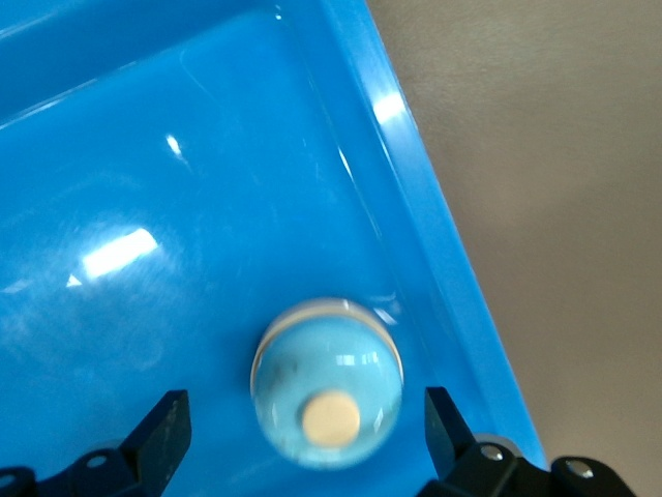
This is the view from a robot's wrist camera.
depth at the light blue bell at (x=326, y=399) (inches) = 5.7
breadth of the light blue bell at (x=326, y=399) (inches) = 2.3
